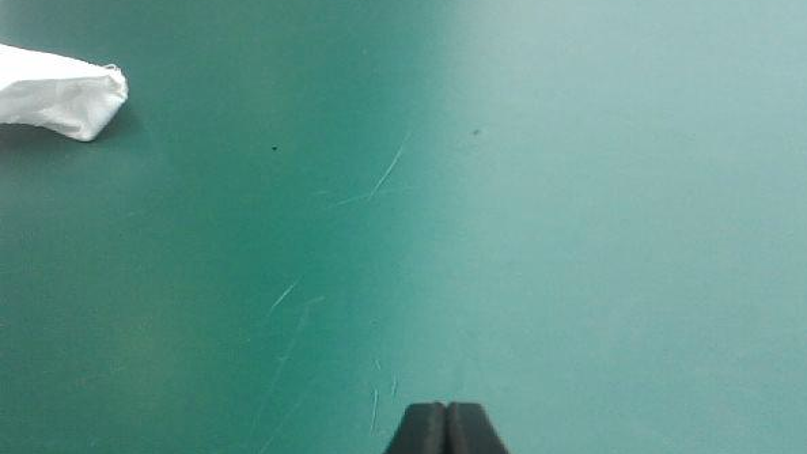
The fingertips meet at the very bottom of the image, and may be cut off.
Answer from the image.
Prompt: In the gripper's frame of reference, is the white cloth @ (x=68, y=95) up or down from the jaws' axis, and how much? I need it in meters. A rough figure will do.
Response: 0.04 m up

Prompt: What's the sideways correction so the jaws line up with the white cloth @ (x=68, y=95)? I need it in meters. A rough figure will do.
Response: 0.16 m left

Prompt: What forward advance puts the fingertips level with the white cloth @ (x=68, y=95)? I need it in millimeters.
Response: about 204 mm

